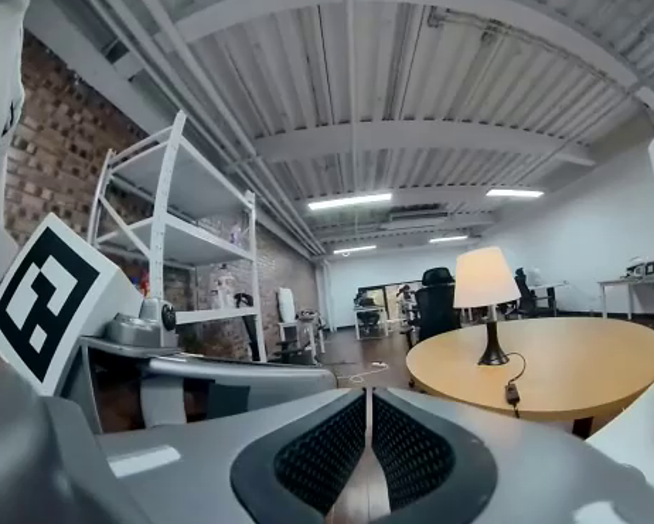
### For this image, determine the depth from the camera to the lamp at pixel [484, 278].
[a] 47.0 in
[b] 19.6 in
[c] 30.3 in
[b]

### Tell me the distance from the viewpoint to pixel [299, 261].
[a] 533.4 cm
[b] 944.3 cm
[a]

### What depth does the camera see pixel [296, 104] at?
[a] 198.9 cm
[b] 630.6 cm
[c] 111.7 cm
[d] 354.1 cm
[a]

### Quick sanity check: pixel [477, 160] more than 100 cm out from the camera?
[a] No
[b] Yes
[b]

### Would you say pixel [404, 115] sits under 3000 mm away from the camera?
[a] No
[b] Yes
[b]

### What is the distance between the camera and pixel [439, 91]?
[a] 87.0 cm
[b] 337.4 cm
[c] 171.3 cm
[c]

